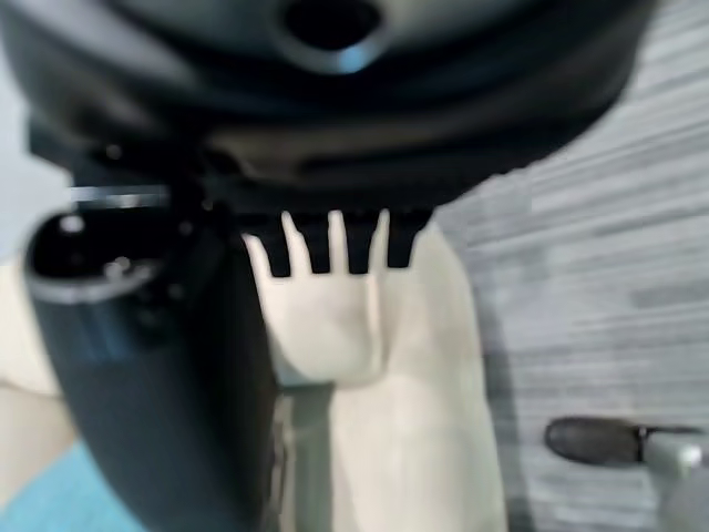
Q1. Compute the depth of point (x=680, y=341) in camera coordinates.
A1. I'd estimate 489 millimeters.

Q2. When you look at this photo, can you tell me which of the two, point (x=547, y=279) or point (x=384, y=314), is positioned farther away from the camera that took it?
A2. Point (x=547, y=279) is the more distant one.

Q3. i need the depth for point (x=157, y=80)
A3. Looks like 43 millimeters.

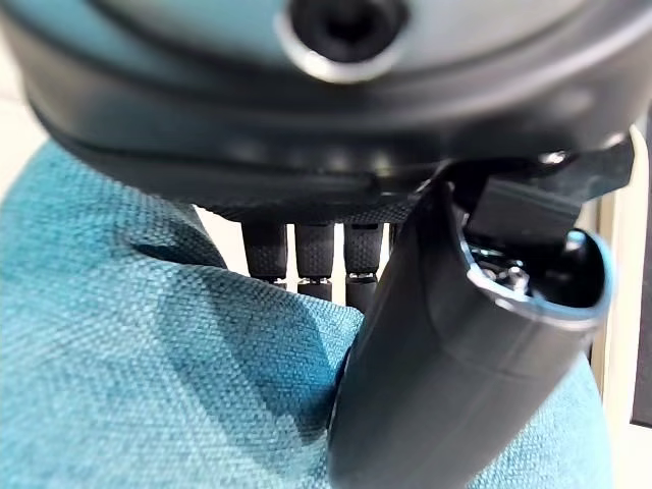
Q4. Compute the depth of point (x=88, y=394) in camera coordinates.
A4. I'd estimate 72 millimeters.

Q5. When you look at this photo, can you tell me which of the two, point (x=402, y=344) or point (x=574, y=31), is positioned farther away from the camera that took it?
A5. Point (x=402, y=344) is the more distant one.

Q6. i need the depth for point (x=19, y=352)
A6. Looks like 70 millimeters.

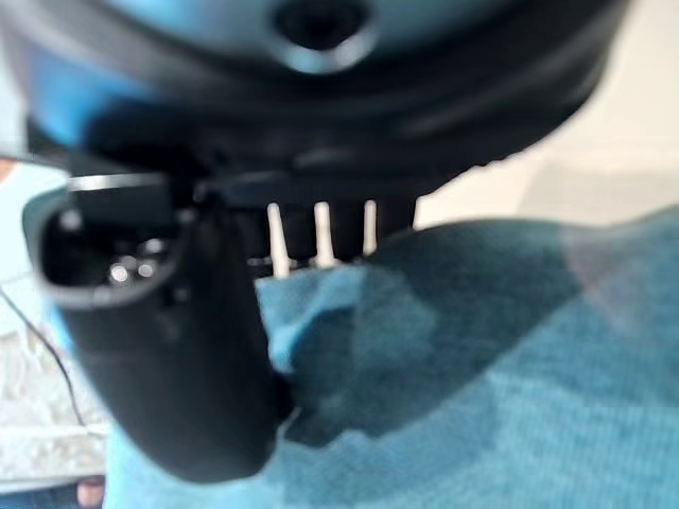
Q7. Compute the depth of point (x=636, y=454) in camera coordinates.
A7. I'd estimate 67 millimeters.

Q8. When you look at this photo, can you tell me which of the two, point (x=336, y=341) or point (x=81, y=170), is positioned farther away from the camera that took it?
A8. Point (x=336, y=341) is the more distant one.

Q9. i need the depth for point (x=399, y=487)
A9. Looks like 82 millimeters.

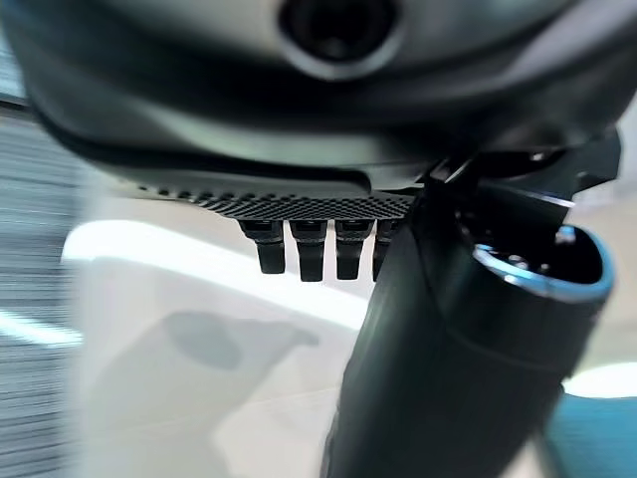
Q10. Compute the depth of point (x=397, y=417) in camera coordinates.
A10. I'd estimate 79 millimeters.

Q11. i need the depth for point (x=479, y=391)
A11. Looks like 68 millimeters.

